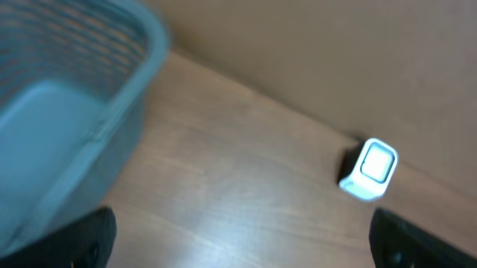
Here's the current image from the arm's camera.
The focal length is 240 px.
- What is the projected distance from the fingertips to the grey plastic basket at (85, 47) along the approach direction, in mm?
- Approximately 310 mm
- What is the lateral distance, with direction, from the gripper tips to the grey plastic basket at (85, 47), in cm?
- Left 23.2 cm
